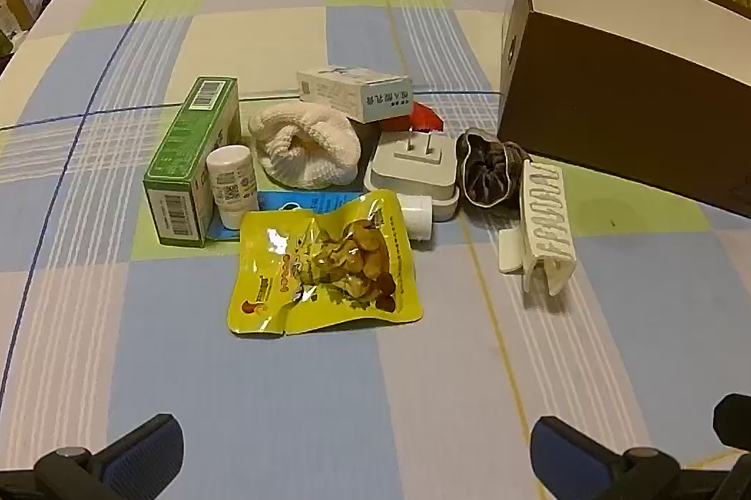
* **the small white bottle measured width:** 27 mm.
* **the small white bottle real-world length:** 45 mm.
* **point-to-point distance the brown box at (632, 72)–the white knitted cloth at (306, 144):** 234 mm.
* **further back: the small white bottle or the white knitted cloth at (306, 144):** The white knitted cloth.
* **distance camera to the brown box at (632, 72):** 316 mm.
